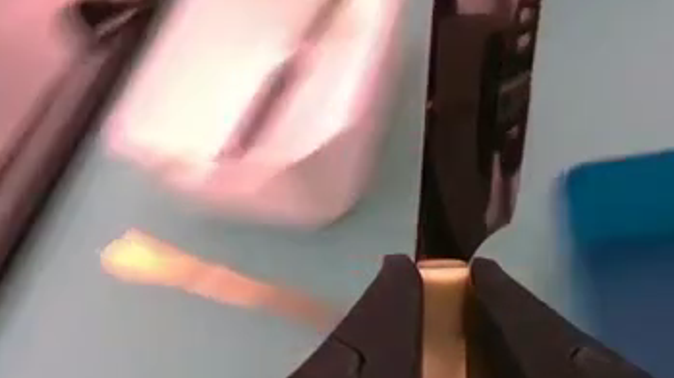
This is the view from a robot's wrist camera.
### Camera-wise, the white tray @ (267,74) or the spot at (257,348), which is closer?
The spot at (257,348), it seems.

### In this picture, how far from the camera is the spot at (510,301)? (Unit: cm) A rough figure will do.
I'd estimate 8 cm.

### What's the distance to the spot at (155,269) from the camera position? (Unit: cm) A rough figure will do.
Somewhere near 42 cm.

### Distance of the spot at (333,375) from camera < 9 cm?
yes

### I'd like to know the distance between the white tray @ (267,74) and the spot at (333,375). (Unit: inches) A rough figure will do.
The distance is about 17 in.

